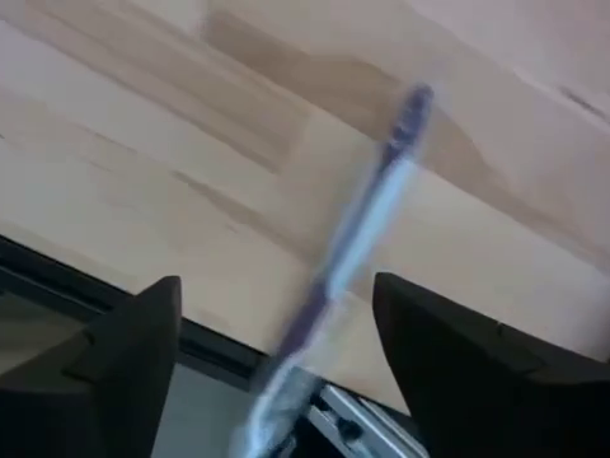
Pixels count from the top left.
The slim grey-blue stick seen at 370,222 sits 156 mm from the camera.
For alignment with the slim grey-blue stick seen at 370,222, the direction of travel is right.
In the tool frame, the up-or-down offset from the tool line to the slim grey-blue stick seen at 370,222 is 2 mm up.
